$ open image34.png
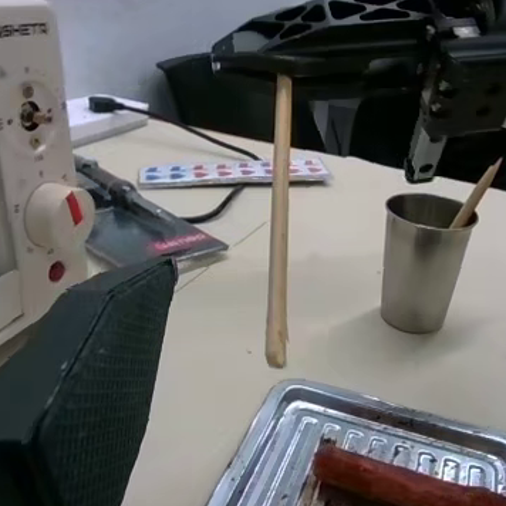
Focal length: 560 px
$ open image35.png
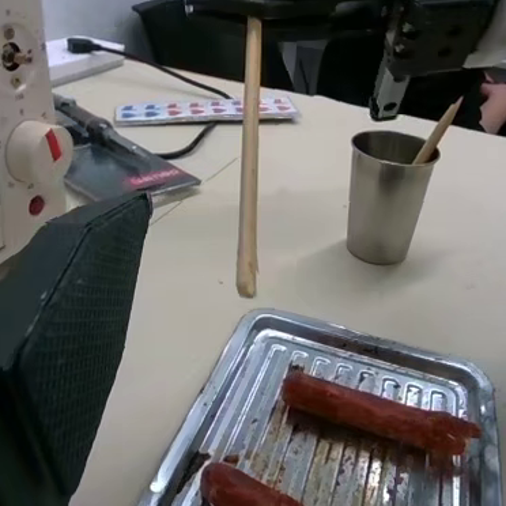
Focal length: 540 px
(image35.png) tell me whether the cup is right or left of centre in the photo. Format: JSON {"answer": "right"}
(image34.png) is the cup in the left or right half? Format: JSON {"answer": "right"}
